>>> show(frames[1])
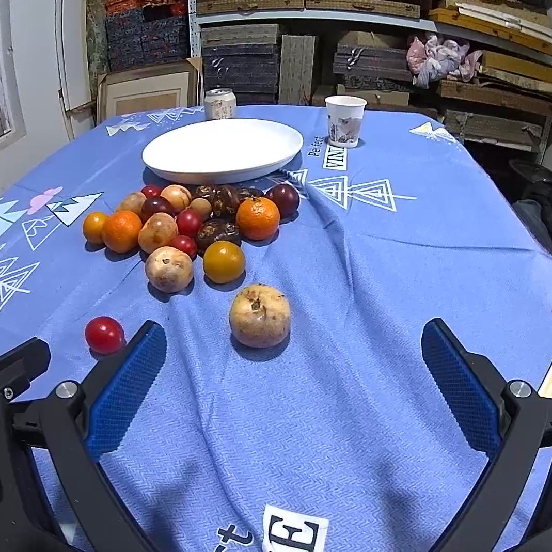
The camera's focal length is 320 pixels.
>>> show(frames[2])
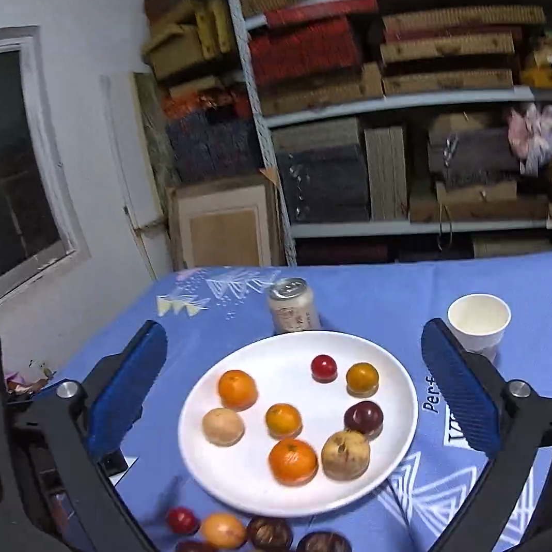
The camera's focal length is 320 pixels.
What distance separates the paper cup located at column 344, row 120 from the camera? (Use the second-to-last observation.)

522 millimeters

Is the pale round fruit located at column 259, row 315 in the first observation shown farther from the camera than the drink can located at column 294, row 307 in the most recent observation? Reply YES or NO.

NO

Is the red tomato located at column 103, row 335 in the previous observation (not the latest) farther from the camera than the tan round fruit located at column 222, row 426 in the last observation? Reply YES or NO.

NO

